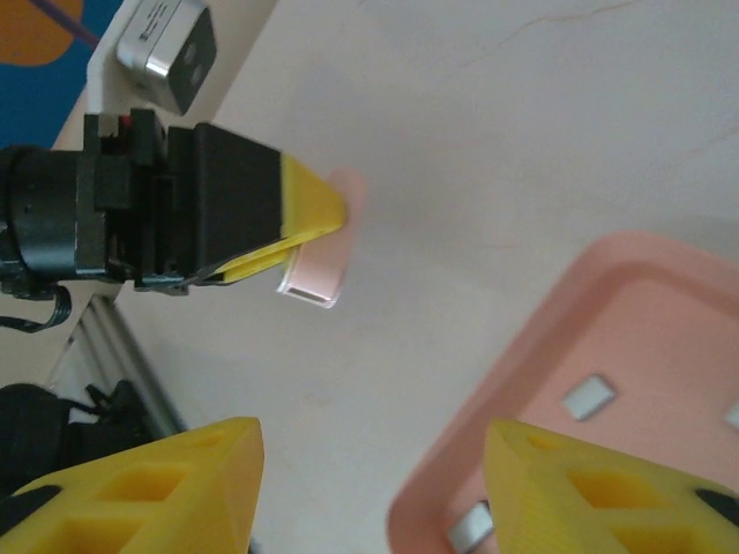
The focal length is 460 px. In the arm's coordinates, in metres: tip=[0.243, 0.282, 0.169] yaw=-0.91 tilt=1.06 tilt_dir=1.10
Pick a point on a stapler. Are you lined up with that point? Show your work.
Stapler: at (314, 271)
Spot straight below the gripper: (578, 467)
Gap right in the image ≈ -0.070 m
Gap up in the image ≈ 0.077 m
Image right, in the arm's axes = (cos(yaw), sin(yaw)) = (cos(-0.91), sin(-0.91)) = (0.614, -0.790)
Image up, in the arm's axes = (-sin(yaw), cos(yaw)) = (0.790, 0.614)
Move = gap right · image right + gap up · image up = -0.070 · (0.614, -0.790) + 0.077 · (0.790, 0.614) = (0.018, 0.103) m
New position = tip + move = (0.243, 0.282) + (0.018, 0.103) = (0.261, 0.385) m
Distance to move = √(0.018² + 0.103²) = 0.105 m
Lined up (within 0.02 m)? 0.105 ≥ 0.02, so no
